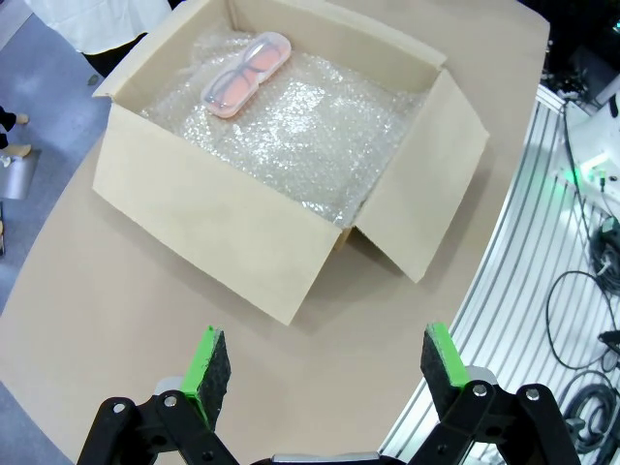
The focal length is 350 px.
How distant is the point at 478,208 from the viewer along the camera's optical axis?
0.45 m

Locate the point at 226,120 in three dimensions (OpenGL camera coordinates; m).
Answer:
(-0.119, 0.167, -0.473)

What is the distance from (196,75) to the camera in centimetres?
48.1

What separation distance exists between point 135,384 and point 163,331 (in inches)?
3.39

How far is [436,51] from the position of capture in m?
0.44

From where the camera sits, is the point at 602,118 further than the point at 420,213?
Yes

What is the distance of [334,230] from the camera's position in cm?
34.1

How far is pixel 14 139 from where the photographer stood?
1565 mm

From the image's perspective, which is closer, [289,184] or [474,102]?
[289,184]

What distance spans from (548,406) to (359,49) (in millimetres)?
482

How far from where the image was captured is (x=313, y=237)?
0.35m

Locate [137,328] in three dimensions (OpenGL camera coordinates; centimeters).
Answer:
(-22.9, -12.1, -41.7)

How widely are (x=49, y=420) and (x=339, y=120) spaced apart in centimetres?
63.3

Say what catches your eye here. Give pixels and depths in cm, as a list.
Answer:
- box (224,227): 37.8 cm

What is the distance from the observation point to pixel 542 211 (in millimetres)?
615

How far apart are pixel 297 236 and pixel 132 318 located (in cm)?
25.8

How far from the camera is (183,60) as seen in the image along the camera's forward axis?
1.528ft

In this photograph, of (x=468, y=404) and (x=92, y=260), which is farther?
(x=92, y=260)
